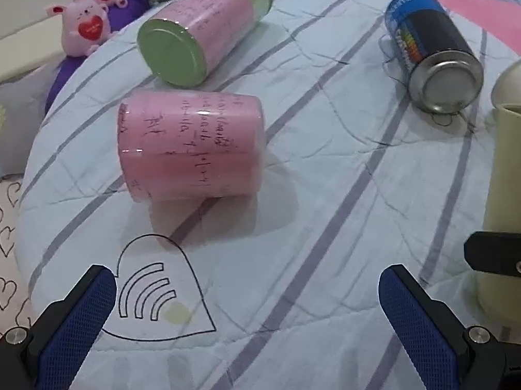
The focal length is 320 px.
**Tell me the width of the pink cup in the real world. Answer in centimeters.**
around 7.1 centimeters

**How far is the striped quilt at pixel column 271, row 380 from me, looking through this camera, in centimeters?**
around 12.5 centimeters

